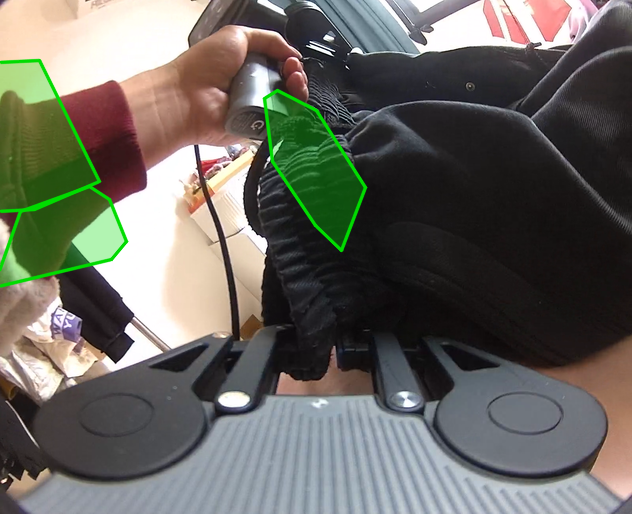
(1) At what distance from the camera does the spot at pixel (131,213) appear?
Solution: The camera is 1058mm from the spot at pixel (131,213).
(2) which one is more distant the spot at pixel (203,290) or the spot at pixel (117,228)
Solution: The farther one is the spot at pixel (203,290).
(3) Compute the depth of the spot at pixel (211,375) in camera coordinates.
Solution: The camera is 70mm from the spot at pixel (211,375).
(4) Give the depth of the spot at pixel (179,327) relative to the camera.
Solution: About 1131mm.
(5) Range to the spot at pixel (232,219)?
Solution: Approximately 1040mm.
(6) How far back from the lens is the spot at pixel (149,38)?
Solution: 1138mm, roughly.
